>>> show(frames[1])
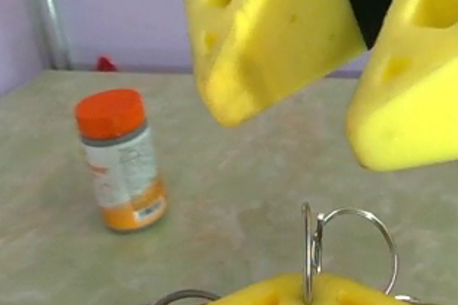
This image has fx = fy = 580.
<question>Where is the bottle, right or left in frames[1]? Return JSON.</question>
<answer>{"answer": "left"}</answer>
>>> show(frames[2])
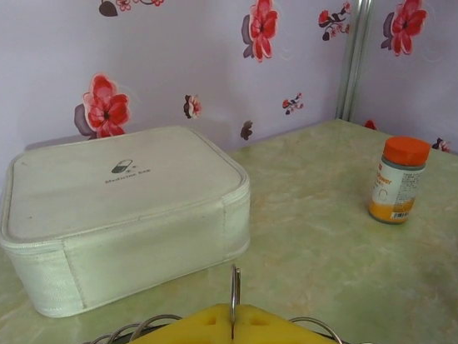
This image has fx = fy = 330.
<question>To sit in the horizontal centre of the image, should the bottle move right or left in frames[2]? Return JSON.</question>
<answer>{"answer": "left"}</answer>
